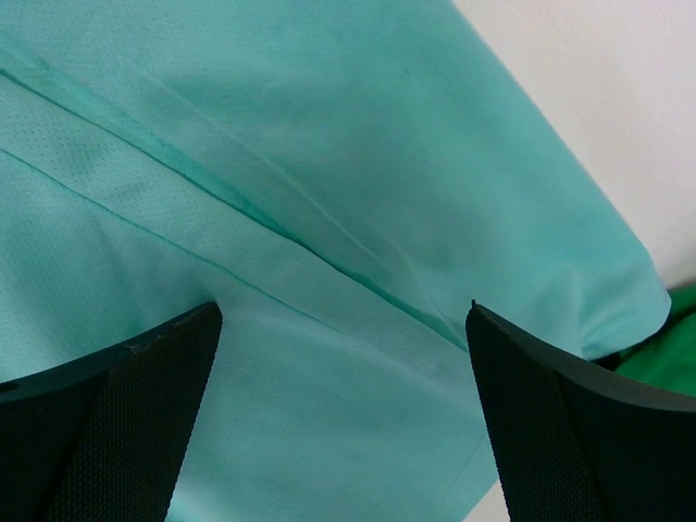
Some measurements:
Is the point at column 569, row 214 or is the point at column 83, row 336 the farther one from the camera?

The point at column 569, row 214

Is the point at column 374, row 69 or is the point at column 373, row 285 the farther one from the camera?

The point at column 373, row 285

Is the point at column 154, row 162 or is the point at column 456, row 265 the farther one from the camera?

The point at column 456, row 265

